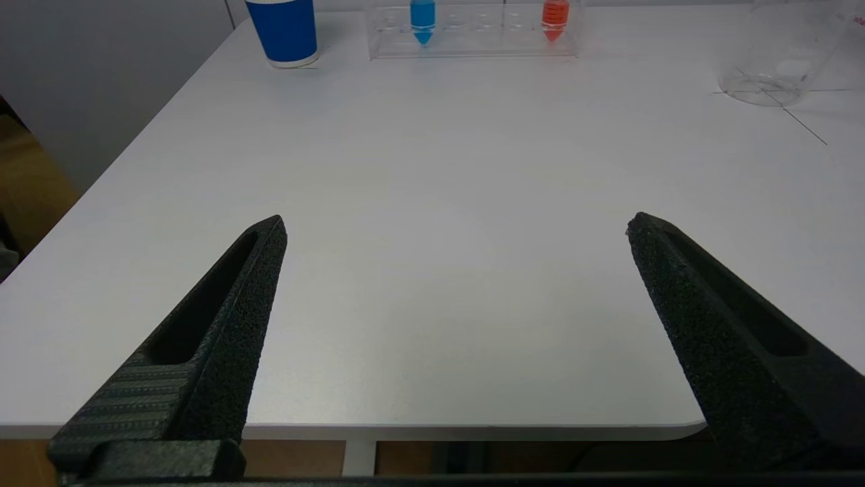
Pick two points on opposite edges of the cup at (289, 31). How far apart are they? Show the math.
True span: about 6.3 cm
Edge pixels: (257, 35), (316, 29)
Span in the image = sqrt((316 - 257)^2 + (35 - 29)^2) = 59 px
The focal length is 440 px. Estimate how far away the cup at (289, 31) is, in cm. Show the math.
Depth = focal length * true span / span in the image = 440 * 6.3 / 59 = 47.0 cm
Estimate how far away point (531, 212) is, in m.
0.32
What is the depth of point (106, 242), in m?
0.31
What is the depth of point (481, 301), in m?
0.27
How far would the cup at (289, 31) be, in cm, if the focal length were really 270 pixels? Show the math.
Depth = focal length * true span / span in the image = 270 * 6.3 / 59 = 28.8 cm
